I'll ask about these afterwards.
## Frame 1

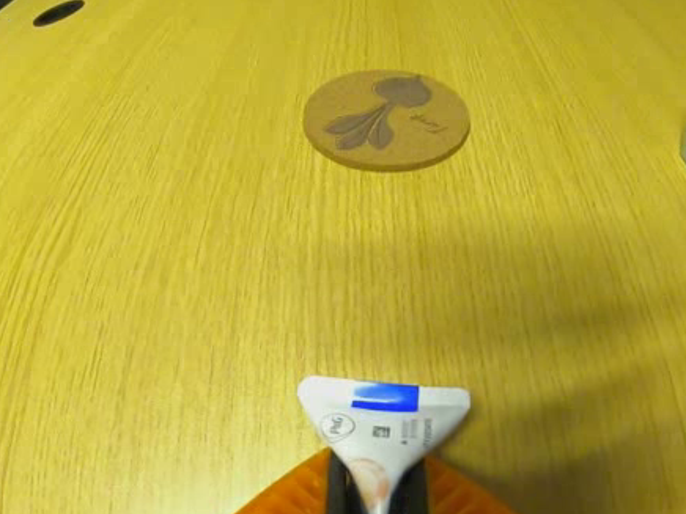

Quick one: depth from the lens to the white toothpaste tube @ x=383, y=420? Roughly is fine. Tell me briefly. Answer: Around 0.15m.
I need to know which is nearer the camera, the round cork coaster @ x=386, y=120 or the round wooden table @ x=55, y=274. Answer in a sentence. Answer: That would be the round wooden table.
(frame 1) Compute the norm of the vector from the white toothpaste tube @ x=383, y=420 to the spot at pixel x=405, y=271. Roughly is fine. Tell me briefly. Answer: Estimated: 0.07m.
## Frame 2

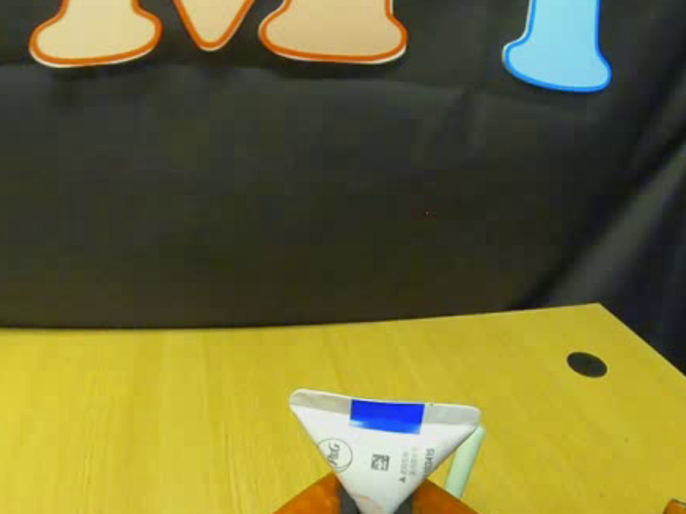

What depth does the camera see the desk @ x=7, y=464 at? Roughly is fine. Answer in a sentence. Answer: It's about 0.33m away.
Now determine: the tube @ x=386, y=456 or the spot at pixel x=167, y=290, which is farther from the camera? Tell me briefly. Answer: The spot at pixel x=167, y=290, I'd say.
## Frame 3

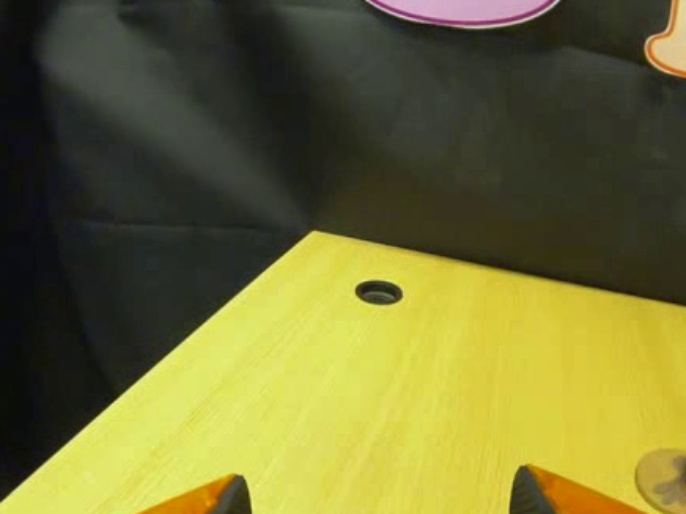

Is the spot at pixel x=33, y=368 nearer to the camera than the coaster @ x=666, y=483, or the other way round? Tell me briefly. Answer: The coaster @ x=666, y=483, I think.
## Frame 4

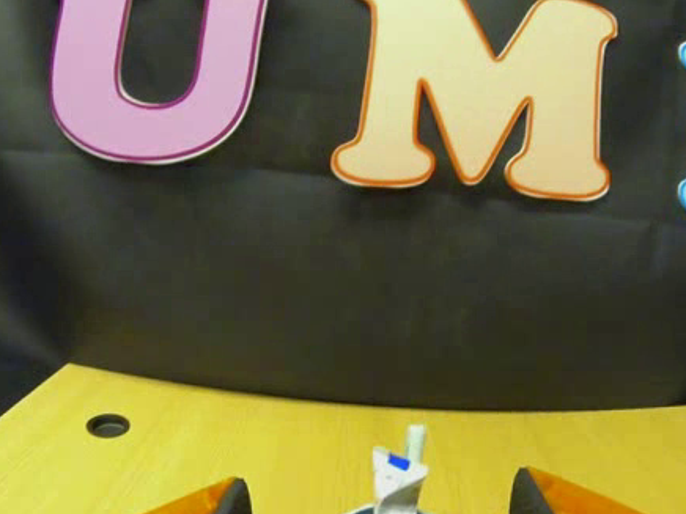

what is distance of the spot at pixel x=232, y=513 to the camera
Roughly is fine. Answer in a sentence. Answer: Its depth is about 0.12m.
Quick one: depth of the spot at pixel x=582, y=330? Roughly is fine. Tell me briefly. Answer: Approximately 0.61m.
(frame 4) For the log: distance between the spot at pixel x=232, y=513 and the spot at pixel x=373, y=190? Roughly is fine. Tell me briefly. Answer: Around 0.48m.
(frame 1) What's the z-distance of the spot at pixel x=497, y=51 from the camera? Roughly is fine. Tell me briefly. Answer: About 0.30m.
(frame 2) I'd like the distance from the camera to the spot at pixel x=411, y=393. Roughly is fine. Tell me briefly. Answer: Looks like 0.50m.
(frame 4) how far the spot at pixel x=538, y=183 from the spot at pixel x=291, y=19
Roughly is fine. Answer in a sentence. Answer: The distance is about 0.36m.
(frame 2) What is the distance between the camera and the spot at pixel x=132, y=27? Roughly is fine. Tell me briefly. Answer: Close to 0.37m.
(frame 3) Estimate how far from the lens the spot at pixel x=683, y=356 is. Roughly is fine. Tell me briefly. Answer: Roughly 0.47m.
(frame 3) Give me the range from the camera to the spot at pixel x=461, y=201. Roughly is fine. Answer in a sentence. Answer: The camera is 0.61m from the spot at pixel x=461, y=201.
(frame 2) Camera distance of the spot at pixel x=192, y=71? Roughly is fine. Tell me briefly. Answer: Approximately 0.41m.
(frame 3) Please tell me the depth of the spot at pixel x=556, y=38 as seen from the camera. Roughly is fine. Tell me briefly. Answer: Looks like 0.48m.
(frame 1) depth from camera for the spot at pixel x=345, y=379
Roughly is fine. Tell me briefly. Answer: Roughly 0.16m from the viewpoint.
